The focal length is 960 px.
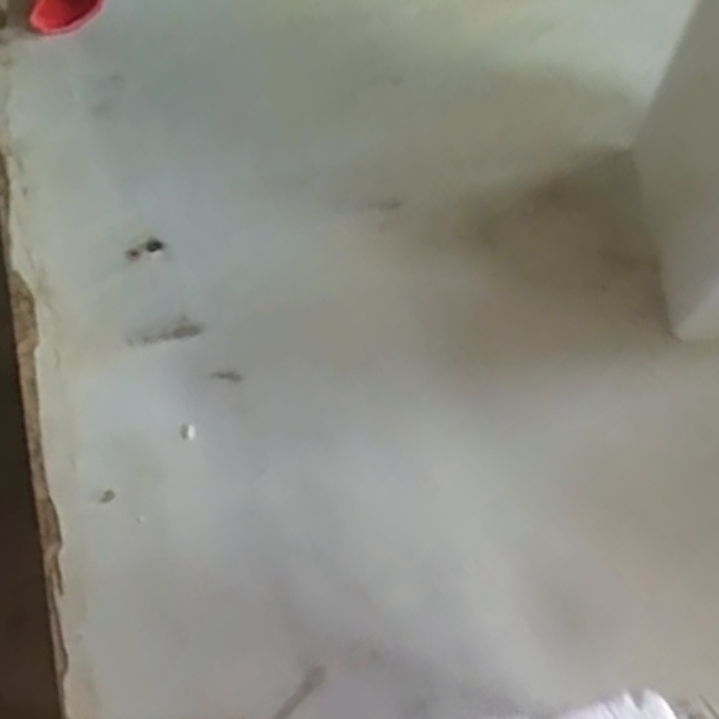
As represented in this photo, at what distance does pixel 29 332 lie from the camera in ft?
1.95

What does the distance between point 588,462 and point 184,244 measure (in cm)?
28.5

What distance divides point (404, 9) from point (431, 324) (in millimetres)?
251

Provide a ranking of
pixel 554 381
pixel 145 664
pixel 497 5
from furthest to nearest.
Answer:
1. pixel 497 5
2. pixel 554 381
3. pixel 145 664

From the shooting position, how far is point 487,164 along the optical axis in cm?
65.9

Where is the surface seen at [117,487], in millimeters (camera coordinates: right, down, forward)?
(-143, 75, 566)

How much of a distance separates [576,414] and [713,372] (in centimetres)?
8.3

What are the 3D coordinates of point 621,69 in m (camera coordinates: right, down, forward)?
(0.188, -0.212, 0.702)

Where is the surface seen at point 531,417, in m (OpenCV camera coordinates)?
(0.101, 0.032, 0.608)

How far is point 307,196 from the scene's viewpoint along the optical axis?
2.117 ft

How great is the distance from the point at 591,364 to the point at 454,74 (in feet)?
0.75

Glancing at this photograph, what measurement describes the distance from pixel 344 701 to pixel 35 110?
1.393 ft

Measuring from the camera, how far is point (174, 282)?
615 millimetres

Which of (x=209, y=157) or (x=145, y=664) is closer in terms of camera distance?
(x=145, y=664)

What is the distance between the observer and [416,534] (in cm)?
59.4

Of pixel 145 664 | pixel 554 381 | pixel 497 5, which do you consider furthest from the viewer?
pixel 497 5

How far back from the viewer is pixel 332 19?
27.20 inches

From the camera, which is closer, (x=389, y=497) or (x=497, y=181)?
(x=389, y=497)

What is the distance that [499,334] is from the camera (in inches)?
24.47

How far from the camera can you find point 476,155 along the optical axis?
662 mm

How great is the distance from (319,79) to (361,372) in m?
0.22

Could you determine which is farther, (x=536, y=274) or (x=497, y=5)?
(x=497, y=5)

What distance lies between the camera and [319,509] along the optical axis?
588mm
